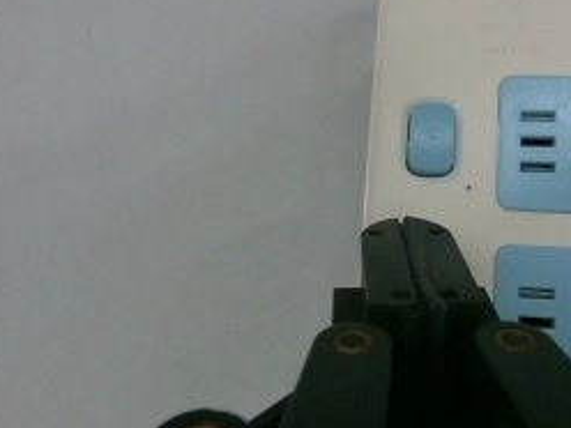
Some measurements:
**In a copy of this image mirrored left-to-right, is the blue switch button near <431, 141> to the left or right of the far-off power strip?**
right

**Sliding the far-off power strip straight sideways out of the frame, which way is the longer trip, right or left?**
left

